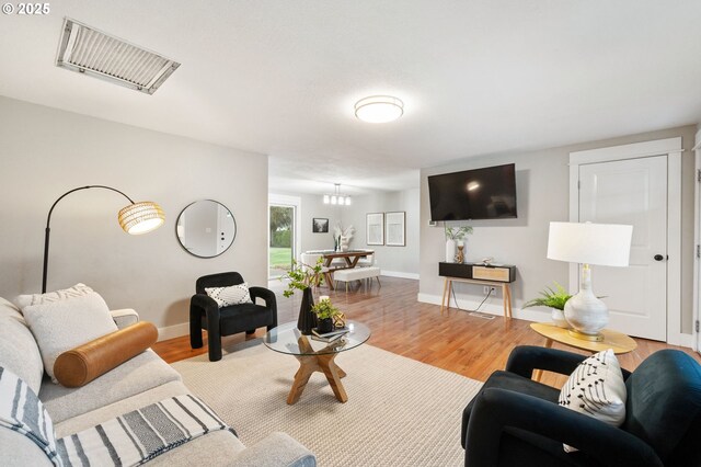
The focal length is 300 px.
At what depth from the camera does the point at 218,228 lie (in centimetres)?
396

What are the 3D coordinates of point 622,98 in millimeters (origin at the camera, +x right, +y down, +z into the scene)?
(2345, -1165, 2598)

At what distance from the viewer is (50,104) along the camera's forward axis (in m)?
2.76

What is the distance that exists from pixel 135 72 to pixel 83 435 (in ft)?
7.47

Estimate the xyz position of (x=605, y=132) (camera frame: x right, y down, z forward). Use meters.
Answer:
(2.90, -1.15, 3.43)

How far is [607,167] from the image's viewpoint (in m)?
3.66

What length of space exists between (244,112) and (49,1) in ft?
4.73

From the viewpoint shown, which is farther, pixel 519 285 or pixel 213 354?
pixel 519 285

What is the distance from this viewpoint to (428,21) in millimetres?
1659

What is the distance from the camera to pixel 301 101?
2.65 m

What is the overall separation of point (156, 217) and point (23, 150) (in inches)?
54.9

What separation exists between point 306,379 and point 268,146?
2952mm

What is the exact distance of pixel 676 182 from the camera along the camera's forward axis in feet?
10.7

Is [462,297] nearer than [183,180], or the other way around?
[183,180]

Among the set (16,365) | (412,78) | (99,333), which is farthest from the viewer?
(412,78)

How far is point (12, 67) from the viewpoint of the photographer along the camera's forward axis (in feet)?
7.02

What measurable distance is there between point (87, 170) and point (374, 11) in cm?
313

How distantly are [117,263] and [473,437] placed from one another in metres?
3.59

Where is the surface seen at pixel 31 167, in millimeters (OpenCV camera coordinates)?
(-2887, -599, 2727)

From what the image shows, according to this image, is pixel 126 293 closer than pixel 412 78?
No

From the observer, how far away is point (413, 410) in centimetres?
209

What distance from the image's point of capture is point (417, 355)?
303 cm

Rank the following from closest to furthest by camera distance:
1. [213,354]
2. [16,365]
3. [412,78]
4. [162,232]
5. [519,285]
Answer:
[16,365]
[412,78]
[213,354]
[162,232]
[519,285]
